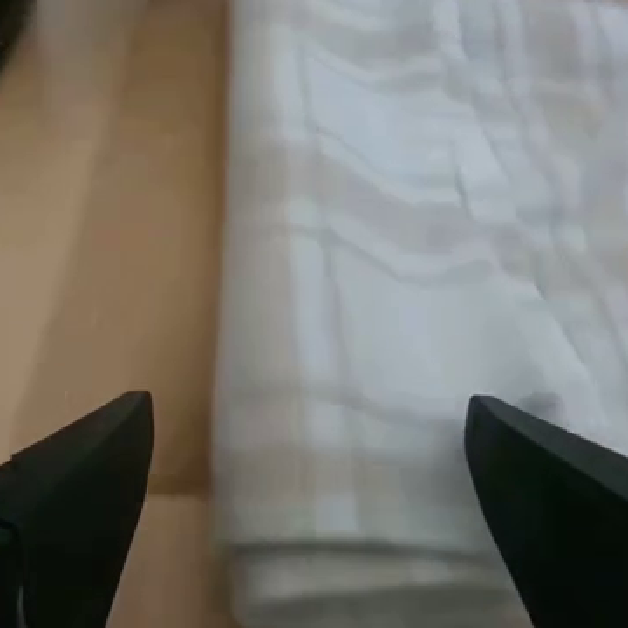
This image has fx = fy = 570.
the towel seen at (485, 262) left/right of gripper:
Right.
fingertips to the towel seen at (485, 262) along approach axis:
5.3 centimeters.
